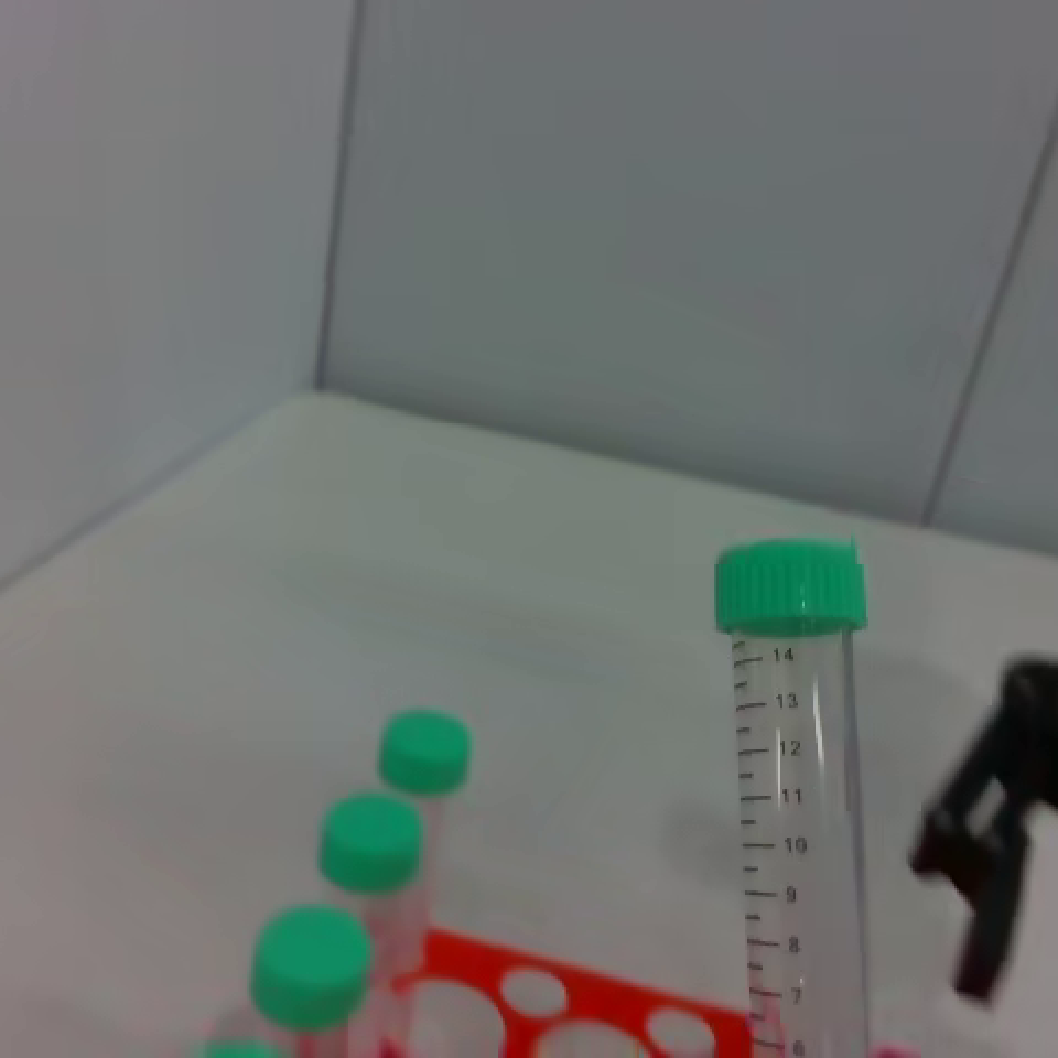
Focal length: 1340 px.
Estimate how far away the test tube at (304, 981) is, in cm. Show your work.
True size ≈ 2.0 cm
Opposite edges: (252, 981), (366, 981)
Apparent size = 366 − 252 = 114 px
Distance from the camera = focal length × true size ÷ apparent size = 1340 × 2.0 ÷ 114 = 23.5 cm
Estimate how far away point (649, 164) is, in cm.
75.5
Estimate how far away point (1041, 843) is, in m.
0.517
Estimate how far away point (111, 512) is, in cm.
62.9
